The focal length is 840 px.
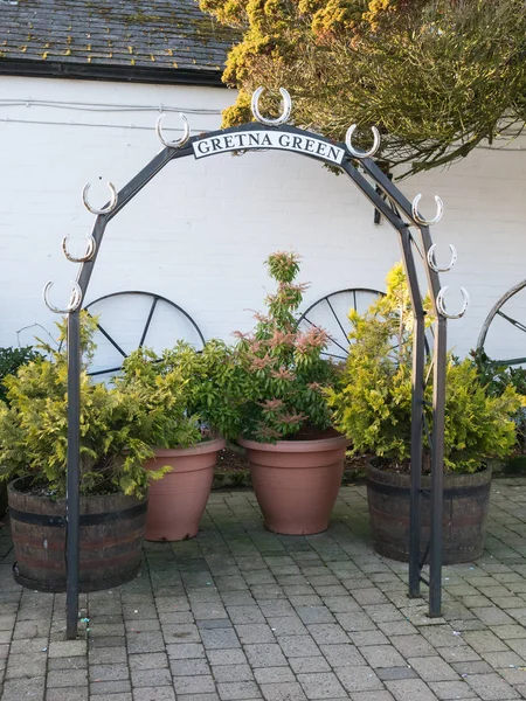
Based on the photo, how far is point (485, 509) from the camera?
4852mm

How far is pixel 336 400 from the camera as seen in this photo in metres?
4.91

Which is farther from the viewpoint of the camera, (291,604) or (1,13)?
(1,13)

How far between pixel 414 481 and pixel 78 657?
1.88 meters

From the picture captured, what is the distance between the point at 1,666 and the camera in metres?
3.56

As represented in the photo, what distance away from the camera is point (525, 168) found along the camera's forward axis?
740cm

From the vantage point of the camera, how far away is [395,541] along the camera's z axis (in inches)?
192

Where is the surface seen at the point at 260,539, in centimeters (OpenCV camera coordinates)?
(-2, 118, 527)

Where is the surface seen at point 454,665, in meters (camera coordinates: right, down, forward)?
(0.82, 1.35, 3.63)

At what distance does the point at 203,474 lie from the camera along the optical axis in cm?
510

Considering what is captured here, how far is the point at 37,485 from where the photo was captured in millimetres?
4605

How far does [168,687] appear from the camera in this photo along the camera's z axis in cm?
342

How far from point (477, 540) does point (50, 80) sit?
4703mm

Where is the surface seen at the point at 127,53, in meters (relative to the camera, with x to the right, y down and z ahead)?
(-1.09, -2.41, 6.84)

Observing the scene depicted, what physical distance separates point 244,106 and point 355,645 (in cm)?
380

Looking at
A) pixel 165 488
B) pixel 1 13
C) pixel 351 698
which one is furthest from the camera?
pixel 1 13

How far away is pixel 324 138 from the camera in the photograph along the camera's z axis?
3971mm

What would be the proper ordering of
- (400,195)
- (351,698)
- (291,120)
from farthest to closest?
1. (291,120)
2. (400,195)
3. (351,698)

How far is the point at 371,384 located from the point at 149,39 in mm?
3989

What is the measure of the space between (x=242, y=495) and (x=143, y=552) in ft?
4.65

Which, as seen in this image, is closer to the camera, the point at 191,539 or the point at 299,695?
the point at 299,695

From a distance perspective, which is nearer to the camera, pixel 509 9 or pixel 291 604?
pixel 291 604

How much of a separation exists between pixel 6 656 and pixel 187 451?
1636 millimetres
